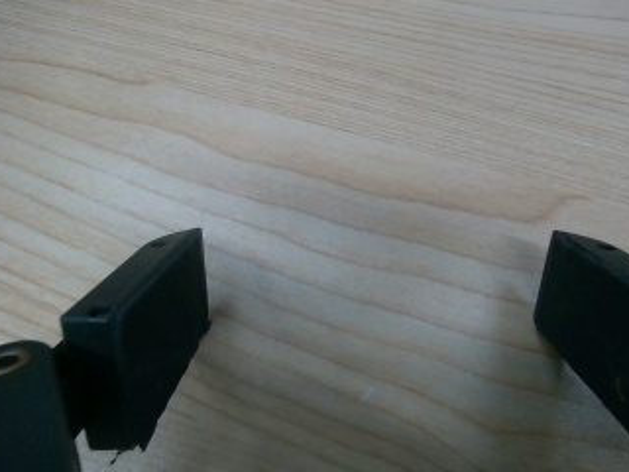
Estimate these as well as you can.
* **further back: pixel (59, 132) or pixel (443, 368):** pixel (59, 132)
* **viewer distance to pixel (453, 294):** 10 centimeters
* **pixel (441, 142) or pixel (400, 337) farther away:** pixel (441, 142)
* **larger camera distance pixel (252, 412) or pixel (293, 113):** pixel (293, 113)
